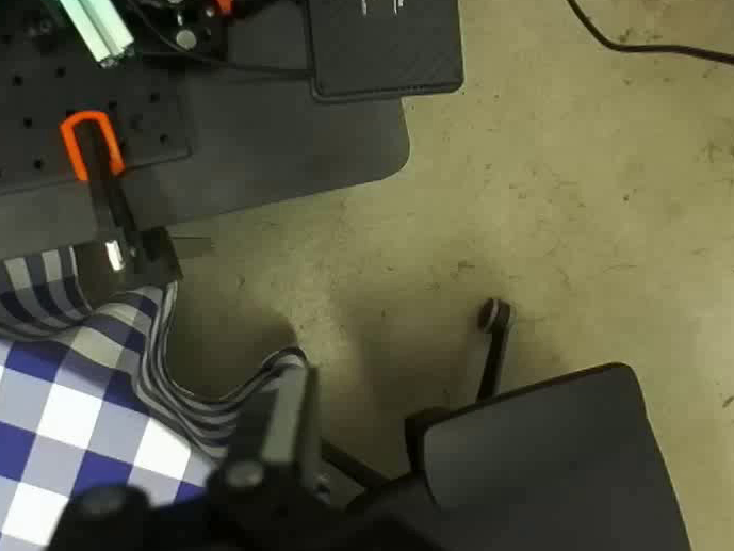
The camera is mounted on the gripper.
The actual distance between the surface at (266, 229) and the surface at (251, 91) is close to 0.90 metres.
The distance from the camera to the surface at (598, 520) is 0.94 metres.
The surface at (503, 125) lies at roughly 1.43 metres from the camera.
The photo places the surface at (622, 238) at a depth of 1.47 metres.
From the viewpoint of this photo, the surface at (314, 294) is 1.41 metres away.
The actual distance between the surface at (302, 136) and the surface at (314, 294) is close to 0.91 metres.
